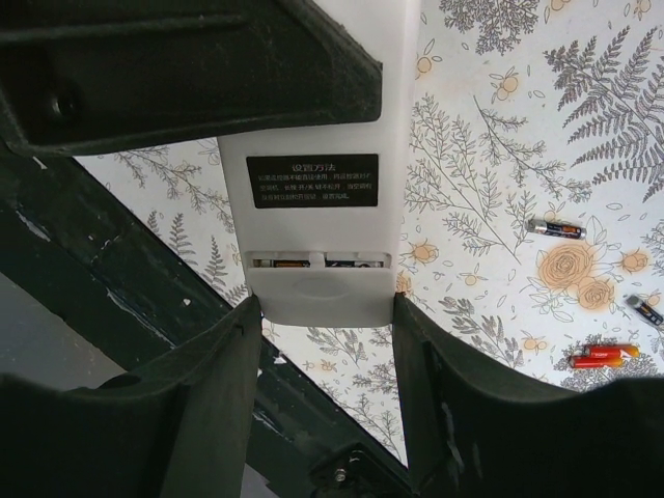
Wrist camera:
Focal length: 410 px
<question>What's the horizontal offset of the battery at pixel 541,227 from the tool tip in this view? Roughly is fine.</question>
<answer>right by 0.16 meters</answer>
<question>How far ahead, along the approach direction, is the battery at pixel 541,227 from the gripper fingers? Roughly is fine.</question>
<answer>0.13 meters</answer>
